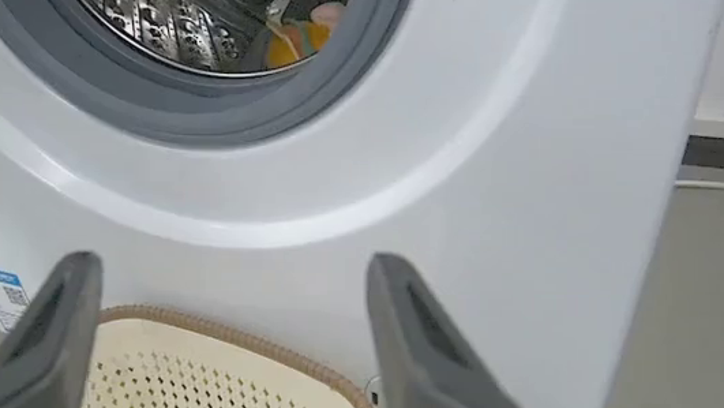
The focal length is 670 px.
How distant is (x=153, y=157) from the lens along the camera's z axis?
502 millimetres

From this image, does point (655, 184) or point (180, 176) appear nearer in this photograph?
point (655, 184)

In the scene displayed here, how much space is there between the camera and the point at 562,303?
1.486ft

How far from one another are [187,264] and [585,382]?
30.5 cm

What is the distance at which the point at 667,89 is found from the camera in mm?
356

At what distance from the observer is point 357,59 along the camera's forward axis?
409 millimetres

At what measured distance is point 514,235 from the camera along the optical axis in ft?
1.417

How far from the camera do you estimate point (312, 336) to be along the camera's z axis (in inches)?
21.44

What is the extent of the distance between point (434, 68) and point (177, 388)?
0.388 meters

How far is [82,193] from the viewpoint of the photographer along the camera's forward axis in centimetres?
53.6

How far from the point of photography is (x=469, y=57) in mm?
391

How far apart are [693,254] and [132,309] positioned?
24.92 inches

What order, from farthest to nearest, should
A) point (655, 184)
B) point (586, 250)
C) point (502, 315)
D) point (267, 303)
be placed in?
point (267, 303), point (502, 315), point (586, 250), point (655, 184)

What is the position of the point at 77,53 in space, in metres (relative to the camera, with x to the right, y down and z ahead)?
(-0.218, -0.117, 0.489)

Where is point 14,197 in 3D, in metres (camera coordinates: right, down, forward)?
(-0.309, -0.008, 0.554)

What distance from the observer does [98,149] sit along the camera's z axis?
20.31 inches

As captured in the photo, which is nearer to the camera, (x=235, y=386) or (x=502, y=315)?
(x=502, y=315)

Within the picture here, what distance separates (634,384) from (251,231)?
41.9 centimetres

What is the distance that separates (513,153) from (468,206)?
4.6 cm

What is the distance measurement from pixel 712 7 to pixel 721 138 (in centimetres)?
67.5

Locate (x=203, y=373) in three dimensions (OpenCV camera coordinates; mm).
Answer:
(-141, 153, 585)

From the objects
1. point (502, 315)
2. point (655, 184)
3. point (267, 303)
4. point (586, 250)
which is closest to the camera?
point (655, 184)

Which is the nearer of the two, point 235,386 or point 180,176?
point 180,176
